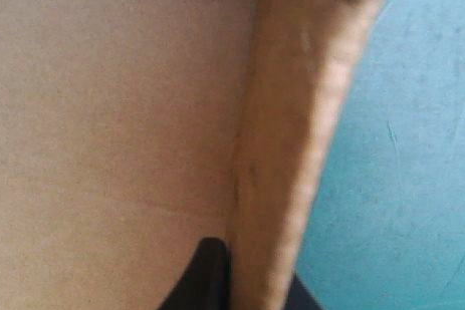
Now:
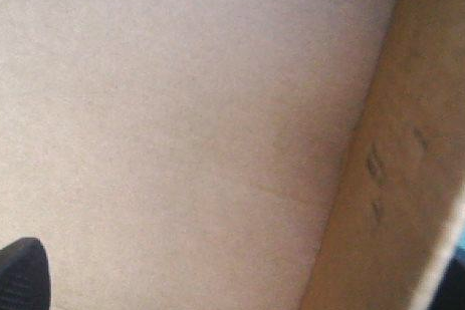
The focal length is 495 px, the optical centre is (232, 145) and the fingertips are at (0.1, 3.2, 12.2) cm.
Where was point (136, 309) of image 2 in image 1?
out of view
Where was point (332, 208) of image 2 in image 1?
[228, 217]
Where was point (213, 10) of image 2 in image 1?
[70, 15]
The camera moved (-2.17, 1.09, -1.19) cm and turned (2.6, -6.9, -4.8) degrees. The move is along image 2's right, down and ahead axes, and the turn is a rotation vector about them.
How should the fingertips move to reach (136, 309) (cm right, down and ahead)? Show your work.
Same point in image 1: out of view, so can't triangulate
Depth by eye ≈ 21.6 cm
Right of the camera = (x − centre x) × depth ÷ focal length = (136 − 232) × 21.6 ÷ 495 = -4.2 cm
Down from the camera = (y − centre y) × depth ÷ focal length = (309 − 145) × 21.6 ÷ 495 = 7.2 cm
Offset = (right, down, depth) − fingertips = (-4.2, 7.2, 21.6) − (0.1, 3.2, 12.2) = (-4.3, 4.0, 9.4) cm
If I closed now, would that point be between the fingertips? no
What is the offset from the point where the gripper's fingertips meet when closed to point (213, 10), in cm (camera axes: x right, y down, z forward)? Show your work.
Same point in image 1: (70, 15)
Lens distortion: small
With the camera's turn undone = (70, 15) rotated by (-2.6, 6.9, 4.8) degrees = (145, 32)
Shift in x = 145 − 213 = -68 px
Pixels from centre = 145 − 232 = -87 px
Depth = (focal length × move right − pixels from centre × move ahead) ÷ shift = (495 × (-2.17) − (-87) × (-1.19)) ÷ (-68) = (-1074.15 − 103.53) ÷ (-68) = -1177.68 ÷ (-68) = 17.3 cm
Right of the camera = (x − centre x) × depth ÷ focal length = (213 − 232) × 17.3 ÷ 495 = -0.7 cm
Down from the camera = (y − centre y) × depth ÷ focal length = (10 − 145) × 17.3 ÷ 495 = -4.7 cm
Offset = (right, down, depth) − fingertips = (-0.7, -4.7, 17.3) − (0.1, 3.2, 12.2) = (-0.8, -7.9, 5.1) cm
If I closed now, would that point be between the fingertips? no
